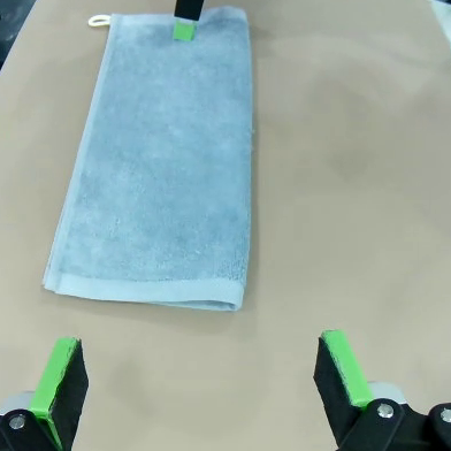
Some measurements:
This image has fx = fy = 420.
> Hey, how wide's the pale blue-grey towel?
[1] 28.0 cm
[2] 47.2 cm
[3] 79.6 cm
[4] 16.6 cm
[4]
> If you stretched a string from the pale blue-grey towel seen at [167, 165] straight to the stool seen at [6, 29], how long would it be?
[1] 109.0 cm
[2] 210.2 cm
[1]
> How far does the camera sit from the pale blue-grey towel?
[1] 22.5 cm
[2] 38.7 cm
[2]
